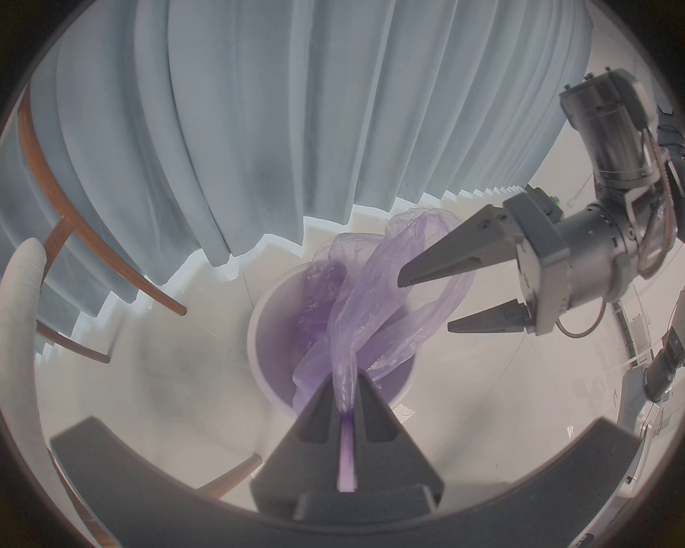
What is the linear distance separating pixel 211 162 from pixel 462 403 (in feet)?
2.66

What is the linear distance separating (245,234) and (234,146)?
0.774ft

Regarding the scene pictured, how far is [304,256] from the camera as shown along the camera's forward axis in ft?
1.87

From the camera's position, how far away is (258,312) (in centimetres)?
22.3

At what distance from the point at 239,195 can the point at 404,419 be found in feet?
2.15

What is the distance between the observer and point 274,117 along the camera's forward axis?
0.898 feet

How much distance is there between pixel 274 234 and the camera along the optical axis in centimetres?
57.2

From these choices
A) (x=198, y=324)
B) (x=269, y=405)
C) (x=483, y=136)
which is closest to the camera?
(x=269, y=405)

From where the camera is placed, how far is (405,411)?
0.37 metres

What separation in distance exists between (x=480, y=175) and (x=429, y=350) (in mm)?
1086

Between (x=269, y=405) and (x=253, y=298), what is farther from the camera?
(x=253, y=298)

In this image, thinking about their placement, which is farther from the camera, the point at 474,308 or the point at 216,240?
the point at 474,308

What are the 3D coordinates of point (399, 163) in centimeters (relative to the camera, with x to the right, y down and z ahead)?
(18.5, -36.0, 53.2)

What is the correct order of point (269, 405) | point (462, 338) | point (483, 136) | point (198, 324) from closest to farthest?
1. point (269, 405)
2. point (198, 324)
3. point (462, 338)
4. point (483, 136)

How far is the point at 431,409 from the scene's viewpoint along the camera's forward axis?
1.215 feet

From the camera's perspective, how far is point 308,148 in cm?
42.0

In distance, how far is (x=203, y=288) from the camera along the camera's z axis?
46.1 centimetres

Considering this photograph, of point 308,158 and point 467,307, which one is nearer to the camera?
point 308,158

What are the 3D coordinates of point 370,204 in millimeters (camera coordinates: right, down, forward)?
(108, -267, 680)

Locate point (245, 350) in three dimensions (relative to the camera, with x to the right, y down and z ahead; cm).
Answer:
(-23.5, 18.5, 39.8)

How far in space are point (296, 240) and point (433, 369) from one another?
536 mm

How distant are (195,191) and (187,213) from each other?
51 millimetres

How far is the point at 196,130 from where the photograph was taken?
20.9 cm
